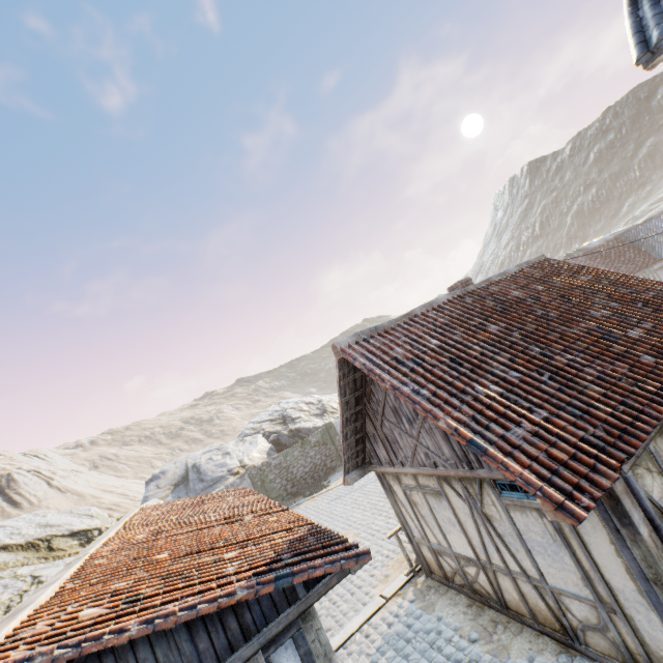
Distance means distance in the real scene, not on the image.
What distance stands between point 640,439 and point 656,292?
5.42 m

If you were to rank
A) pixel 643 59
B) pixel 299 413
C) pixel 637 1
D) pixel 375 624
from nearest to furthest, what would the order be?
1. pixel 643 59
2. pixel 637 1
3. pixel 375 624
4. pixel 299 413

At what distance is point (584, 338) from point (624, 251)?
28.2m

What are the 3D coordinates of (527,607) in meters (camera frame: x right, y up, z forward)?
(3.40, -4.78, 5.74)

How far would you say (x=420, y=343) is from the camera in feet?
21.1

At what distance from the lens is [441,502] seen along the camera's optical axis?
6.89m

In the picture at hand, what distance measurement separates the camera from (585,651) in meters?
5.00

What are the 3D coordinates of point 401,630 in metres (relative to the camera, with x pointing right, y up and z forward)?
(1.52, -6.50, 7.21)

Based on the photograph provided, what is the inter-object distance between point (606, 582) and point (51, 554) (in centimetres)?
2137

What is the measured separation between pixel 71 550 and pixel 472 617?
18603 millimetres

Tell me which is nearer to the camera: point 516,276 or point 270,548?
point 270,548

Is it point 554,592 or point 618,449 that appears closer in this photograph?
point 618,449

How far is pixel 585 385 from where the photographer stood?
5.07 metres

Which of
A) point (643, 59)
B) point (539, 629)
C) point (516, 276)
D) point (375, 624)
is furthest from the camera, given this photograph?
point (516, 276)

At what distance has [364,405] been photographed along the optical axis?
25.0 feet

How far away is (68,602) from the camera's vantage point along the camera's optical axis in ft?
14.2

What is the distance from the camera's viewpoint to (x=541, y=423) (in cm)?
446

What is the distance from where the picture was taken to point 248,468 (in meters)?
22.2

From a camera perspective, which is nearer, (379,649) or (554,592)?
(554,592)

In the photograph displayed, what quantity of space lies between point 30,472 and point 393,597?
4834 centimetres

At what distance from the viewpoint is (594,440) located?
4164mm

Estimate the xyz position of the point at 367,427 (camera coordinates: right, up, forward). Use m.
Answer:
(0.86, -2.30, 7.95)

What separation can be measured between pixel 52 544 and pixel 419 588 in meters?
17.8
